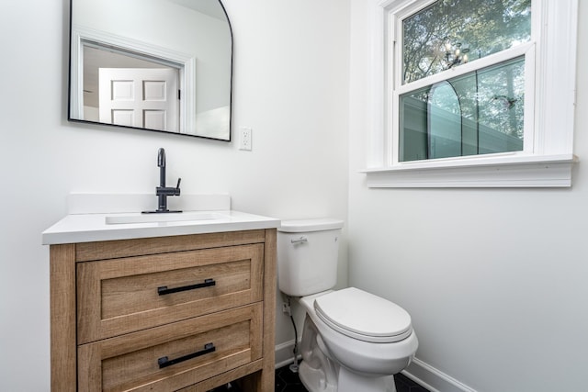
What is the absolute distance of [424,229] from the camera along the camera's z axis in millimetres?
1398

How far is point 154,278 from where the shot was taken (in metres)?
0.75

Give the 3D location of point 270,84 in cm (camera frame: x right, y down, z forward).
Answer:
(-13, -62, 147)

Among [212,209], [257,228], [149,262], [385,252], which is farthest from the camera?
[385,252]

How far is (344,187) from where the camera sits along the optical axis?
5.94ft

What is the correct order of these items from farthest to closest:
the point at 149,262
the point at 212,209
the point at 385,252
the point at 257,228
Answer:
the point at 385,252
the point at 212,209
the point at 257,228
the point at 149,262

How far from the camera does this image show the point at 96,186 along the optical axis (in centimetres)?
104

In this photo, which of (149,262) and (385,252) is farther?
(385,252)

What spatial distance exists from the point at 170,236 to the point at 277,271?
0.77 meters

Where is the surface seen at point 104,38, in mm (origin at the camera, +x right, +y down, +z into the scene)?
(-749, -624, 1050)

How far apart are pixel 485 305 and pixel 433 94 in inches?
42.3

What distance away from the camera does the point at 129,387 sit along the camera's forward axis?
28.7 inches

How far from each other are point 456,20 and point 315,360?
1846 mm

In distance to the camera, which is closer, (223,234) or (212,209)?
(223,234)

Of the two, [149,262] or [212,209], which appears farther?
[212,209]

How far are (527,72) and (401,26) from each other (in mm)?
817

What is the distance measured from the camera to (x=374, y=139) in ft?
5.34

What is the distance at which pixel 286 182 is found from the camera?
60.4 inches

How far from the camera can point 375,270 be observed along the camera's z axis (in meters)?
1.65

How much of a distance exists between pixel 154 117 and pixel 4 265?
0.74 meters

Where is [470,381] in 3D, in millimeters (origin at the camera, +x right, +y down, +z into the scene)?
(803, 842, 1207)

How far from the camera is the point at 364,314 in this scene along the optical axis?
42.8 inches

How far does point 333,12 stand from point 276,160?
3.52ft
